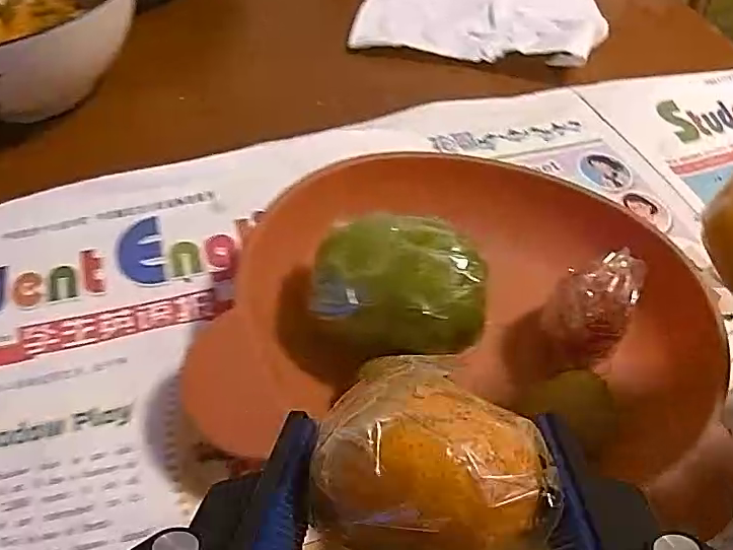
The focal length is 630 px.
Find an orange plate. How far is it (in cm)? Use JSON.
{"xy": [525, 212], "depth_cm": 23.2}
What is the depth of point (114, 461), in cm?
15.9
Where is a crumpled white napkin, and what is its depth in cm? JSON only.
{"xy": [474, 14], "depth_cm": 36.6}
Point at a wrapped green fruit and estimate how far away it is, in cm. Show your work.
Location: (398, 283)
Opposite edges: (306, 286), (488, 286)
Size in the image = 488 − 306 = 182 px
Physical size ≈ 5.2 cm
Distance from the camera = focal length × physical size / size in the image = 630 × 5.2 / 182 = 18.0 cm
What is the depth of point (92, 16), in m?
0.222
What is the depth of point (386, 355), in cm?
17.8
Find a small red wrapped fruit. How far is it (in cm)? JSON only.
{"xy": [596, 298], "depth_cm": 18.8}
